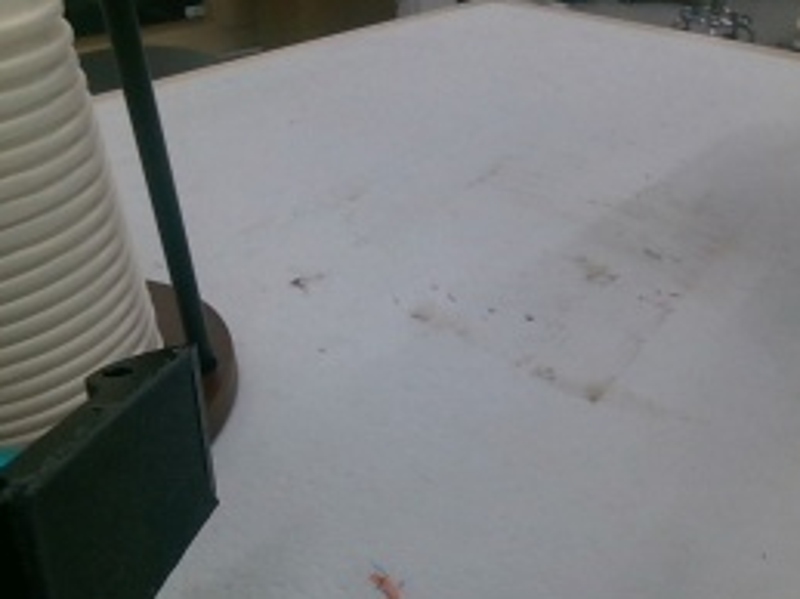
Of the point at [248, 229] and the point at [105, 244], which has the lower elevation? point at [248, 229]
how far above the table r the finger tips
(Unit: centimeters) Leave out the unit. 6.0
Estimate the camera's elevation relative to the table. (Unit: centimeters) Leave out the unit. 13.5
